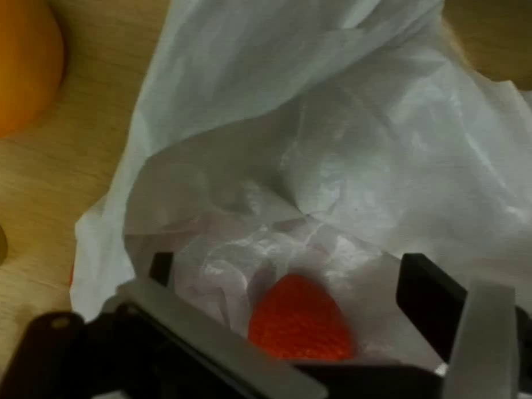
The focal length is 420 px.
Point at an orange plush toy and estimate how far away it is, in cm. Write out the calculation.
Pixel: (300, 331)
Endpoints: (251, 315), (343, 318)
Span in pixels = √((343 − 251)² + (318 − 315)²) = 92 px
Actual span ≈ 4.2 cm
Distance from the camera = focal length × actual span / span in pixels = 420 × 4.2 / 92 = 19.2 cm
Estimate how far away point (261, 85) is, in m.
0.126
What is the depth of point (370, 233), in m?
0.191
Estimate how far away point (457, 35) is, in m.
0.171
